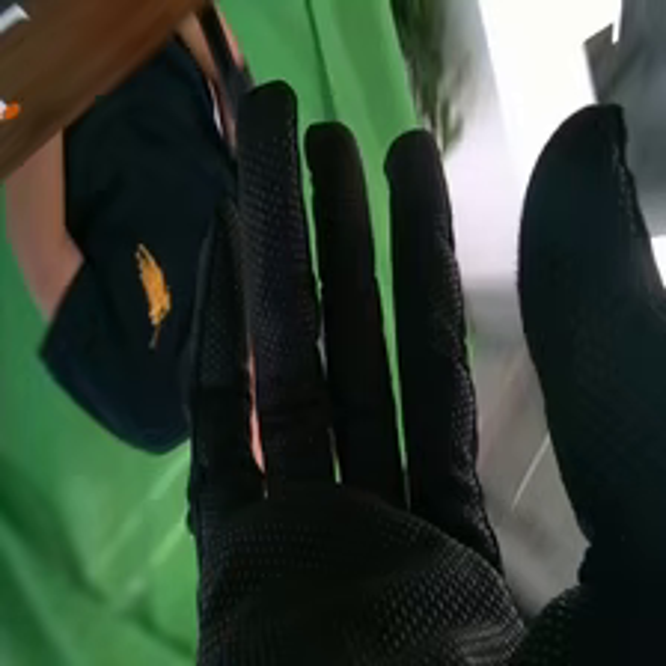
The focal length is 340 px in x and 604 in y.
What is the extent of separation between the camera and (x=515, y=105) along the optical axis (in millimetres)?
2525

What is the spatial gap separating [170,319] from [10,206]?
10.37 inches

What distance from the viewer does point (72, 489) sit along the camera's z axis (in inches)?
41.47

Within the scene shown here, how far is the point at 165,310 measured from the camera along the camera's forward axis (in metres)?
0.659

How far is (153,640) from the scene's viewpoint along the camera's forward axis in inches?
46.08

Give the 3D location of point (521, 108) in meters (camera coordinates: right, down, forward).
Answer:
(1.397, -0.941, 2.510)

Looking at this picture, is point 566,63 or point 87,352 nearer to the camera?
point 87,352

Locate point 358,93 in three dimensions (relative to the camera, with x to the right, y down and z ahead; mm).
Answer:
(92, -559, 1407)

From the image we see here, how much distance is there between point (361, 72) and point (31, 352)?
127.4 cm

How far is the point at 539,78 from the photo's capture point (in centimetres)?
239.0

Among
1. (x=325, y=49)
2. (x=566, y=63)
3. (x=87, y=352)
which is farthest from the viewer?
(x=566, y=63)

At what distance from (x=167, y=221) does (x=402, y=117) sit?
3.690ft

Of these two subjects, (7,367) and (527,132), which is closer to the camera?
(7,367)

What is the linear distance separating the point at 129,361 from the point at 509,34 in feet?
8.940

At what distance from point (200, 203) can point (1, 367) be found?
29.58 inches

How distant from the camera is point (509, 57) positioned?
2.456 meters

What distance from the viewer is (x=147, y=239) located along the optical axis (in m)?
0.647

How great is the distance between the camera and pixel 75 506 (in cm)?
105.7

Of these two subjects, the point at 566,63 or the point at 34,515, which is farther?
the point at 566,63

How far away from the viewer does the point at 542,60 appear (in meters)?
2.350

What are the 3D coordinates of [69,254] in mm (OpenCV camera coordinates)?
(-470, -76, 587)

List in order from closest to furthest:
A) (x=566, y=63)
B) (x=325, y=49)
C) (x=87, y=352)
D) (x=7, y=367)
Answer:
(x=87, y=352)
(x=7, y=367)
(x=325, y=49)
(x=566, y=63)

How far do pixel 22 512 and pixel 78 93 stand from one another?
106.1 centimetres
